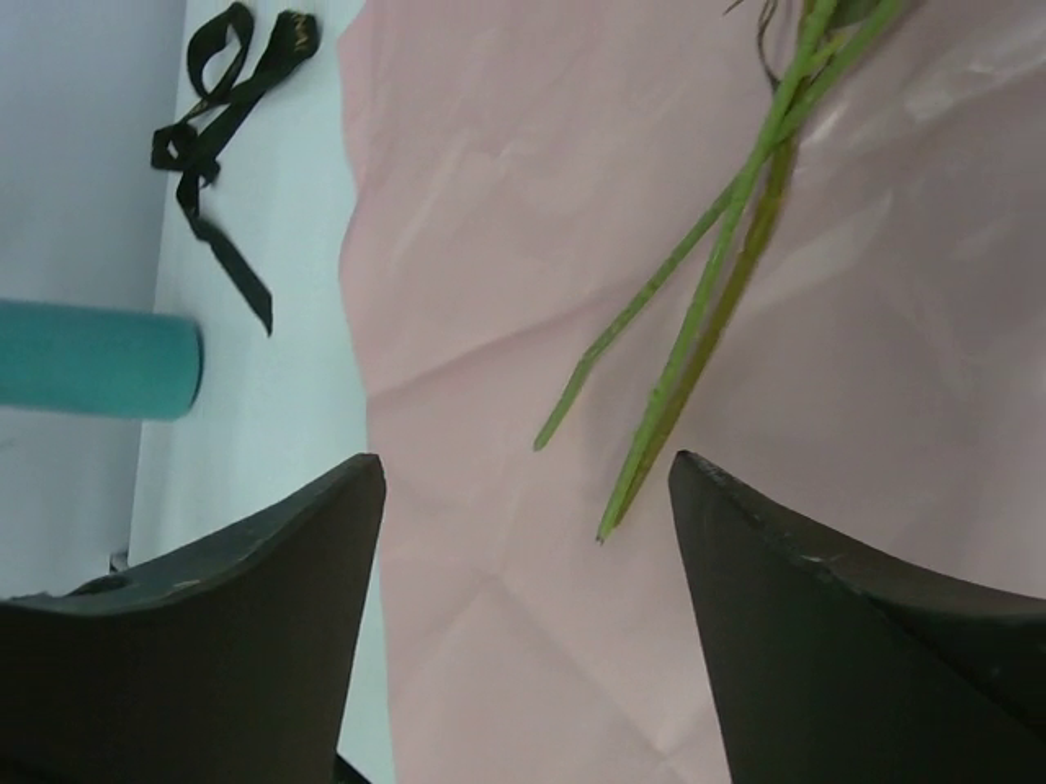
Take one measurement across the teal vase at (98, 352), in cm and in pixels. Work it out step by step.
True size ≈ 8.8 cm
Edge pixels: (93, 413), (103, 309)
Size in the image = sqrt((103 - 93)^2 + (413 - 309)^2) = 104 px
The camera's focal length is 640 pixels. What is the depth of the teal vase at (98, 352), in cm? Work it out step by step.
Distance = focal length * true size / size in the image = 640 * 8.8 / 104 = 54.2 cm
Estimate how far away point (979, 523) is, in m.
0.178
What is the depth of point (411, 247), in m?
0.361
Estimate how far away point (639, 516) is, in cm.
25.3
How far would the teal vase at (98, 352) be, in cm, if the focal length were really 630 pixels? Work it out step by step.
Distance = focal length * true size / size in the image = 630 * 8.8 / 104 = 53.3 cm
